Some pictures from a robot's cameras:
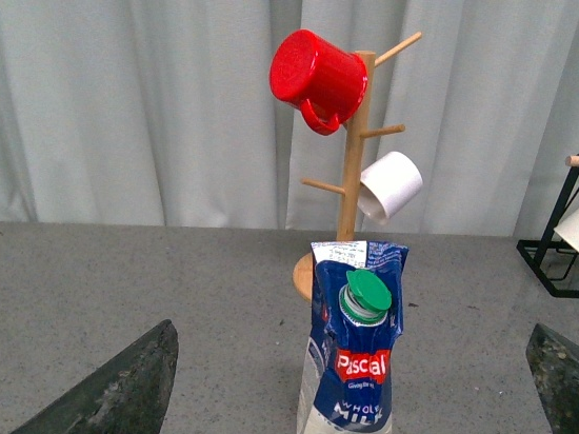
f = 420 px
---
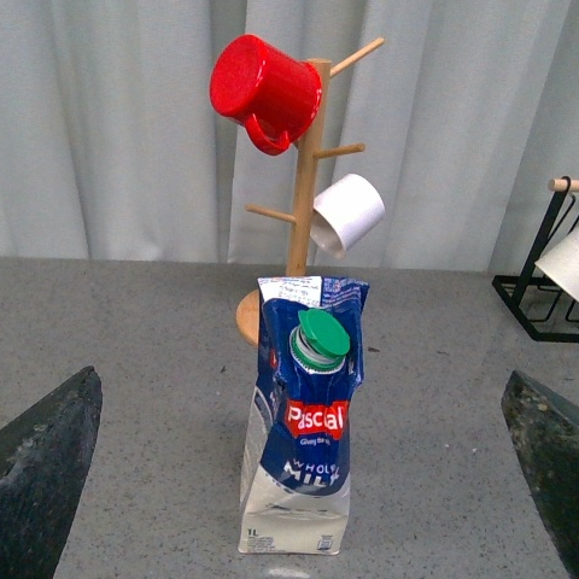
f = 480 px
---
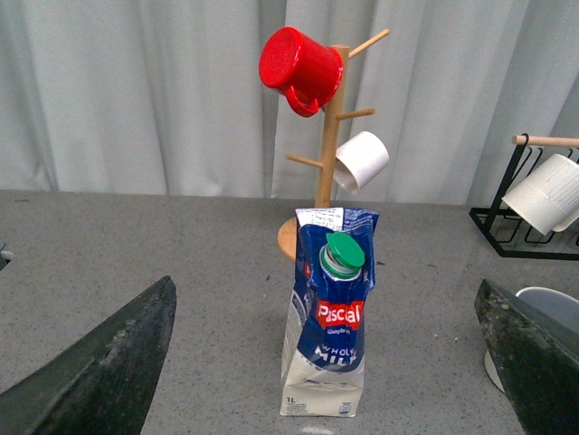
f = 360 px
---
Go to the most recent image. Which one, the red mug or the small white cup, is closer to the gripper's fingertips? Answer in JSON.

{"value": "red mug"}

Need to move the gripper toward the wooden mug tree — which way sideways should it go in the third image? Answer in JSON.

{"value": "right"}

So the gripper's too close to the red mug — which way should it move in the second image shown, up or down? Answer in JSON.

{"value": "down"}

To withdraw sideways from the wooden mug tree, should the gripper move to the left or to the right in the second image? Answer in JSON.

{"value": "left"}

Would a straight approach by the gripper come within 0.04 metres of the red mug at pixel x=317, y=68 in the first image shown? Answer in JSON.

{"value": true}

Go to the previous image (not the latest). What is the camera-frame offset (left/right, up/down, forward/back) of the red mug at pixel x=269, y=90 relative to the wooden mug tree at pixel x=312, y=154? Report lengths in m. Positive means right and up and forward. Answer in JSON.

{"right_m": -0.043, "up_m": 0.025, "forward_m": -0.082}

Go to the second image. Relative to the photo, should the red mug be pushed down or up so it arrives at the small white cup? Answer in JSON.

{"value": "down"}

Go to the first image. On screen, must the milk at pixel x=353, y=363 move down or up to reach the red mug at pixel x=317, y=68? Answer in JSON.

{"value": "up"}

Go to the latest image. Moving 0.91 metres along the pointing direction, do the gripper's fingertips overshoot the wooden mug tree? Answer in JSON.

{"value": true}

